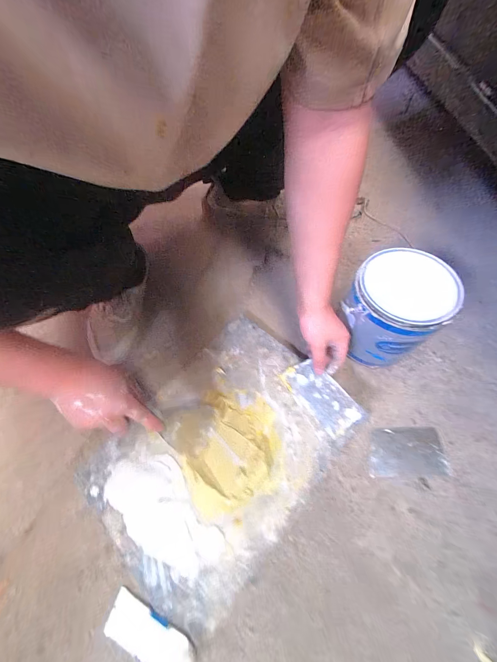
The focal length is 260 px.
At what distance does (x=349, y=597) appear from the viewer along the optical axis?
1.208 ft

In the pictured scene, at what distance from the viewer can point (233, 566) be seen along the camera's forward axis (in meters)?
0.38

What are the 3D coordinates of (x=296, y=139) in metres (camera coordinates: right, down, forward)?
(0.054, -0.219, 0.291)

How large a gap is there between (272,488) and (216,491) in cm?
9.2

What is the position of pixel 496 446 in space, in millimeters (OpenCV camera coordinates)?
(429, 201, 441)

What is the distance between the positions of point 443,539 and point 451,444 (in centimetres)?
14.3

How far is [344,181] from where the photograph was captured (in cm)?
31.2

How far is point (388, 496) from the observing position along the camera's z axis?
16.44 inches

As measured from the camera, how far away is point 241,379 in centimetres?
50.3

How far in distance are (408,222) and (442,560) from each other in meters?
0.77

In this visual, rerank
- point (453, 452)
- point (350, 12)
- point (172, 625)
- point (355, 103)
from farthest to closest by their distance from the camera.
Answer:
point (453, 452)
point (172, 625)
point (355, 103)
point (350, 12)

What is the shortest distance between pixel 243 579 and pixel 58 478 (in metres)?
0.35

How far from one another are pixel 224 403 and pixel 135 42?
0.45 meters

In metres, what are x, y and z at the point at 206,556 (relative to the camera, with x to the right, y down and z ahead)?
(-0.063, 0.342, 0.387)

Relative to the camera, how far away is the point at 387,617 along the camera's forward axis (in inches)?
14.14

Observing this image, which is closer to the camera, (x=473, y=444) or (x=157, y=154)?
(x=157, y=154)

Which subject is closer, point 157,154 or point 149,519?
point 157,154

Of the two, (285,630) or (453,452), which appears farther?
(453,452)

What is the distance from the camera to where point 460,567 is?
0.38 metres

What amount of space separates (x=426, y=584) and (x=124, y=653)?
1.438 ft

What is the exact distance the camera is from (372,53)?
22.1 cm

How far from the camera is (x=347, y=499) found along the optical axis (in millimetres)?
418

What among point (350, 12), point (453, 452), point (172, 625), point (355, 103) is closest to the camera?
point (350, 12)
